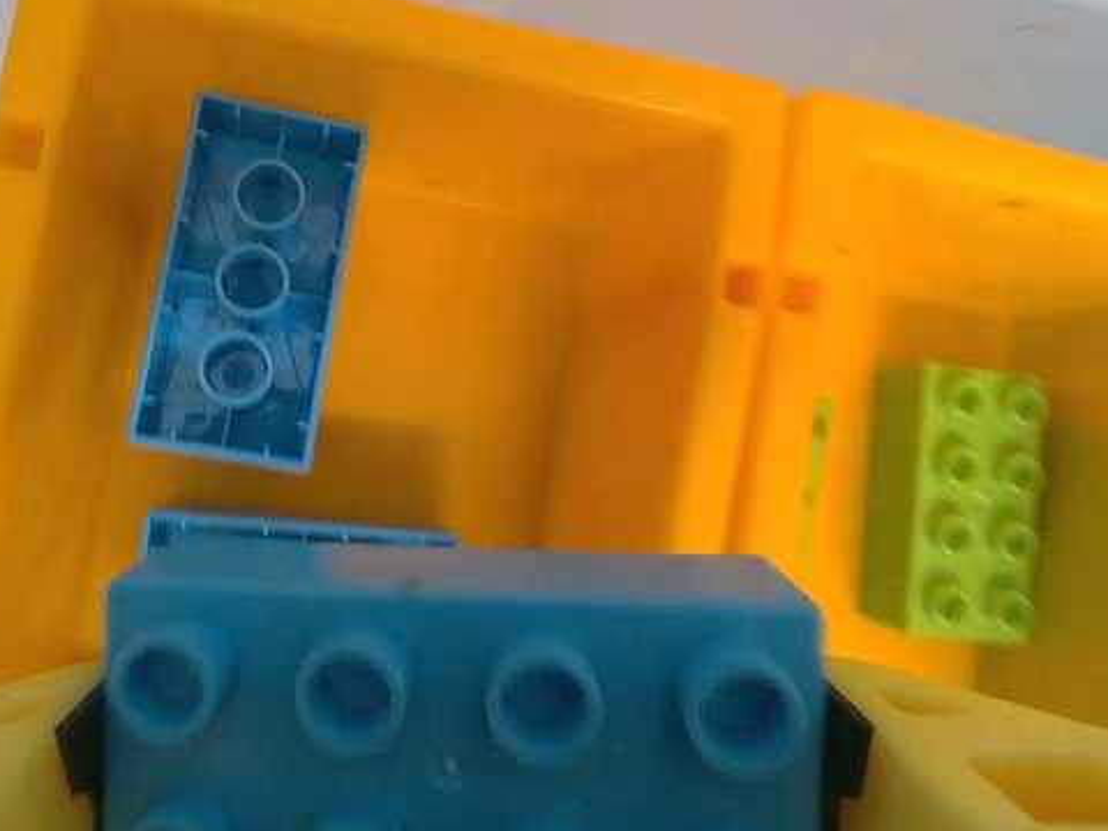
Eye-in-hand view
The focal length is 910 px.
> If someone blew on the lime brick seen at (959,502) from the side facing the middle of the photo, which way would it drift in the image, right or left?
right
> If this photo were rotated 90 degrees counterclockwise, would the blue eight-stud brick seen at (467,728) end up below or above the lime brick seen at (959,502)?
below
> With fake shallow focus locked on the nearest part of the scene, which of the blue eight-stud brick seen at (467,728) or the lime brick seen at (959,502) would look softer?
the lime brick
